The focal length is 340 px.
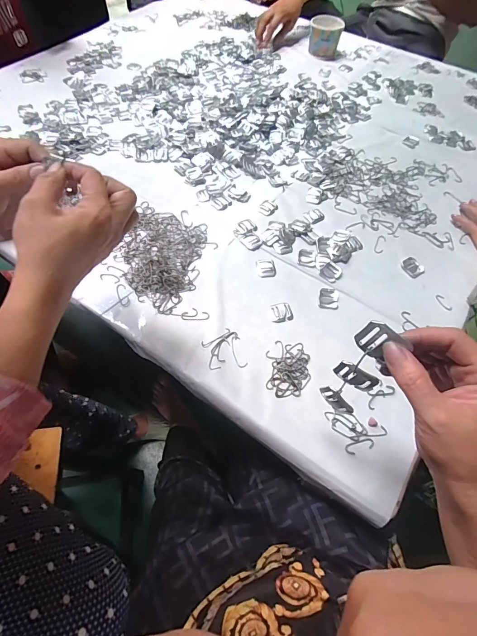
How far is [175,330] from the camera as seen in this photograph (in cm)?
49.8

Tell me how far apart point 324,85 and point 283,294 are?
0.706 meters

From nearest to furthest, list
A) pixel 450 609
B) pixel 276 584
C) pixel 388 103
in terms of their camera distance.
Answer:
pixel 450 609 < pixel 276 584 < pixel 388 103

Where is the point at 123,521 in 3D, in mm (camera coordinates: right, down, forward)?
(-321, 569, 938)

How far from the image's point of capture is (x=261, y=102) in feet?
2.525

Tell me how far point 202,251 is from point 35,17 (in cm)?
117.7

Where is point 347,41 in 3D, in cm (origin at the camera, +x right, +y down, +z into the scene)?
(34.1, -86.7, 105.4)

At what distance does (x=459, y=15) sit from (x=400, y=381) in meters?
1.563

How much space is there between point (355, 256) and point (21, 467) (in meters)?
0.656

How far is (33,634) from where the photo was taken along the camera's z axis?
0.373m

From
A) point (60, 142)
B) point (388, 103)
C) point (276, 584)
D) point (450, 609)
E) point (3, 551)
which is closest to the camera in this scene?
point (450, 609)

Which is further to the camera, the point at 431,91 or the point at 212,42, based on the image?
the point at 212,42

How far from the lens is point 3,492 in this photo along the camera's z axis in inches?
17.66

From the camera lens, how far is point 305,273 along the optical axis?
56.1 centimetres

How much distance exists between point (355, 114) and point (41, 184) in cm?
82.0

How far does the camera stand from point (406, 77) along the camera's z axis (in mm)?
946

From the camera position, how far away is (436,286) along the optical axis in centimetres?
56.1

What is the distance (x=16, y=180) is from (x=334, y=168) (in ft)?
2.000

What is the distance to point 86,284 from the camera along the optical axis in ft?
1.768

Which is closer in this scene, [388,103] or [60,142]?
[60,142]

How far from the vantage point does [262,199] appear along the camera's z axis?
653 millimetres

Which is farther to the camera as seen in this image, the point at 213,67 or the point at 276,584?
the point at 213,67

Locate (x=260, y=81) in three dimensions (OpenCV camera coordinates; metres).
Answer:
(0.056, -0.605, 0.859)
